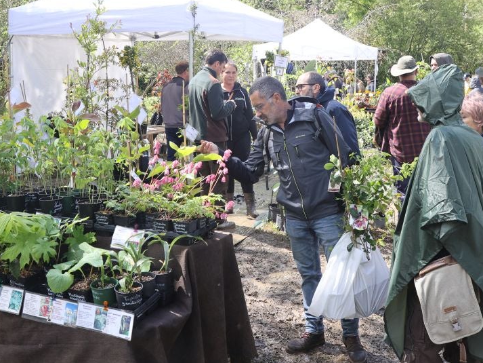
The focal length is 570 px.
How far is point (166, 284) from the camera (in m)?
2.604
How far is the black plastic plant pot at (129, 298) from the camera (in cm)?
236.3
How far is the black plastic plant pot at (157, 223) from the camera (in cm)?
276.2
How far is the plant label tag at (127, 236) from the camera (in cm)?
269.7
